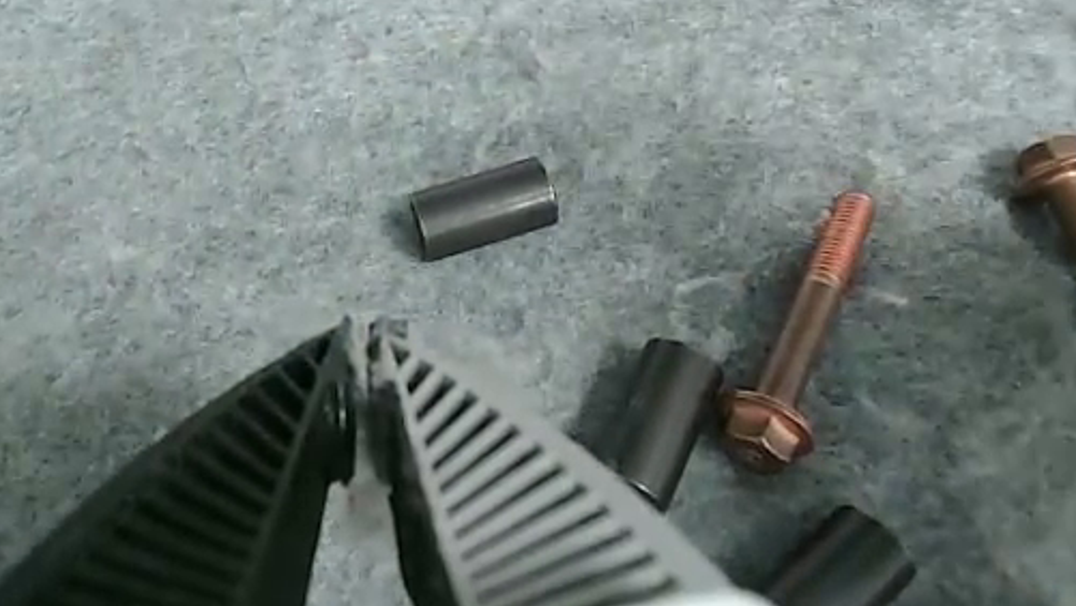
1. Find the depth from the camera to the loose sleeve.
0.227 meters.
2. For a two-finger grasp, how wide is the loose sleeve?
0.017 meters.
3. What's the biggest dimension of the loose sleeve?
0.033 meters.
